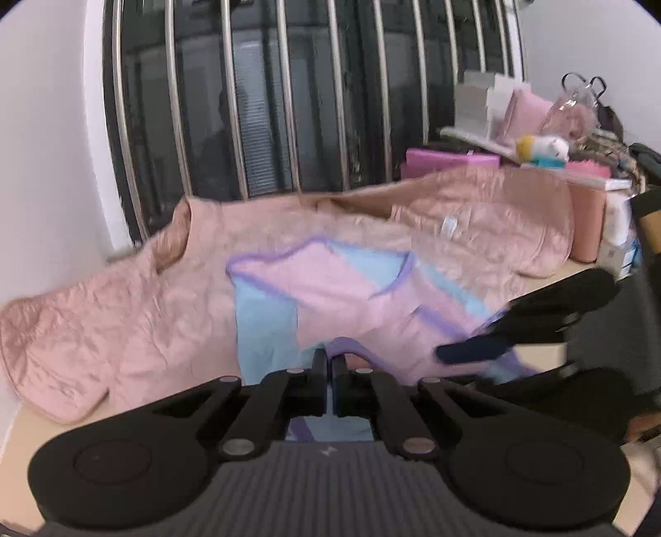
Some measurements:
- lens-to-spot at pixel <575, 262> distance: 42cm
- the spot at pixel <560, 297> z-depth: 16cm
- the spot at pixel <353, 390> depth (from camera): 10cm
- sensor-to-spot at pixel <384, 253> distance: 48cm
